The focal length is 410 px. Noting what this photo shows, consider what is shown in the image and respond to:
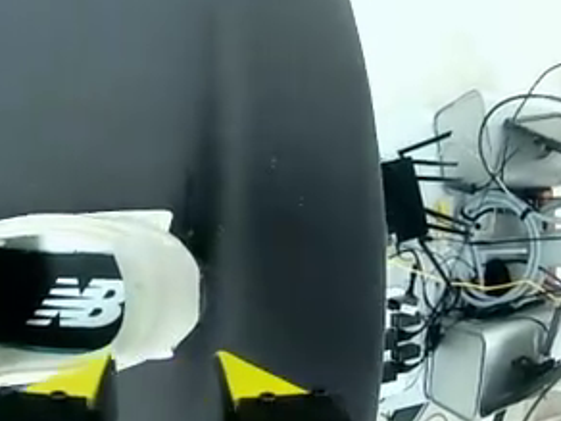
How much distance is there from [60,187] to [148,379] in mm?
139

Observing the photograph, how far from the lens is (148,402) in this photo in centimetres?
23.3

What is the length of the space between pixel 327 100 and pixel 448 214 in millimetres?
844

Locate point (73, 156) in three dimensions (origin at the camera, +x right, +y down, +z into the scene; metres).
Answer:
(-0.132, -0.036, 0.237)

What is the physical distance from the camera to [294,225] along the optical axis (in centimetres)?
26.7

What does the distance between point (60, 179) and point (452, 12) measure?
1539 mm

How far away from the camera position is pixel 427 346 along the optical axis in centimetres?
96.0

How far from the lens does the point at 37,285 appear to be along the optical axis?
19.0 cm

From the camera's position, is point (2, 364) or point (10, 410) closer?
point (10, 410)

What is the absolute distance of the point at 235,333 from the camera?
0.824ft

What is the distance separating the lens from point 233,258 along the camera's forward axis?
0.838ft

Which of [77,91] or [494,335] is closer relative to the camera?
[77,91]

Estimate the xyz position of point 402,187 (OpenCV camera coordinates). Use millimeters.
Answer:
(315, -57, 1002)

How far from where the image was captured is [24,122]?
9.05 inches

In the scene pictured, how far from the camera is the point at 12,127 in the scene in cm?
22.7

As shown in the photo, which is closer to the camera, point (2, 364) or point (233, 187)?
point (2, 364)

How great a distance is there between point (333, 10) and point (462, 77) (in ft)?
3.890

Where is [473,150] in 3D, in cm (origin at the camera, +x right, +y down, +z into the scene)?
(46.3, -13.3, 86.8)

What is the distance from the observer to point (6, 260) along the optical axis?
188mm

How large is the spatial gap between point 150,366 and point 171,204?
0.346 ft

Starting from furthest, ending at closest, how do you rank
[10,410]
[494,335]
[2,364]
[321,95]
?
[494,335] > [321,95] > [2,364] > [10,410]

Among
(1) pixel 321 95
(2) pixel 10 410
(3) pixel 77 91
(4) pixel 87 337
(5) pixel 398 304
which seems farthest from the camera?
(5) pixel 398 304

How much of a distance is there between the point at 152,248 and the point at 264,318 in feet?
0.389
